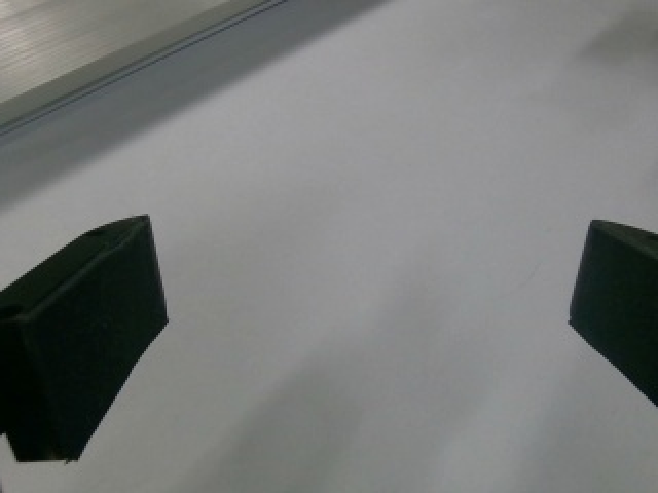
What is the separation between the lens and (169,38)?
24.2 cm

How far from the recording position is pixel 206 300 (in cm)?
16.4

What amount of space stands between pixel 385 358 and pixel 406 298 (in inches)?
0.98

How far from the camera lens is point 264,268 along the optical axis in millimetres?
172

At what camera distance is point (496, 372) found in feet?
0.493

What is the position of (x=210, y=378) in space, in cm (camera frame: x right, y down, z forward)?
(-3.9, 4.4, 14.7)

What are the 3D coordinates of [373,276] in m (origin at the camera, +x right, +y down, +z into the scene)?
(0.017, 0.011, 0.172)

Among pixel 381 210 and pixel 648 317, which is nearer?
pixel 648 317

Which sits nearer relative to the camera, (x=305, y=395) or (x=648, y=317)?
(x=648, y=317)

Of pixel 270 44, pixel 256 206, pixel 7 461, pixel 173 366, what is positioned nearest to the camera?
pixel 7 461

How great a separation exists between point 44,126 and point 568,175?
9.80 inches

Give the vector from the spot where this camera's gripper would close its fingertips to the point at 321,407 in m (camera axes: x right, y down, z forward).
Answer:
(-0.014, 0.049, 0.031)

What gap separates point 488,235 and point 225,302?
0.358 feet

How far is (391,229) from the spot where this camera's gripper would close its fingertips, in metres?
0.075

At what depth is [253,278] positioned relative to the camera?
16.9 cm

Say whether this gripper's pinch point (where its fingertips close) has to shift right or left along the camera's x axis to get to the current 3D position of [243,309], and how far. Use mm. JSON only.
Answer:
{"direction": "left", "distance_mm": 43}

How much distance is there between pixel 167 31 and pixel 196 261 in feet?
0.467

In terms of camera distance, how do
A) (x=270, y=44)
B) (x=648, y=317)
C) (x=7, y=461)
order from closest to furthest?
(x=648, y=317), (x=7, y=461), (x=270, y=44)

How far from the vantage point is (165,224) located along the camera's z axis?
18.3 cm

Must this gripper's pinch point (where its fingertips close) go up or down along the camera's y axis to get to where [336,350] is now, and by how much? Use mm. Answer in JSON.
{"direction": "down", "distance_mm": 34}

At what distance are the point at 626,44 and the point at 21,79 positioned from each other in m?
0.340

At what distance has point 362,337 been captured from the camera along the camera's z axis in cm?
15.7

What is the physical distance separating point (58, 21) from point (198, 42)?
0.072 m

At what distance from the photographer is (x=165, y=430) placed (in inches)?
5.40

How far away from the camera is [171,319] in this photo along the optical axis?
15.9cm

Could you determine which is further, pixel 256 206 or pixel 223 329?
pixel 256 206

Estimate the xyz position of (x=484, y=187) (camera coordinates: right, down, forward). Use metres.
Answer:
(0.070, -0.026, 0.199)
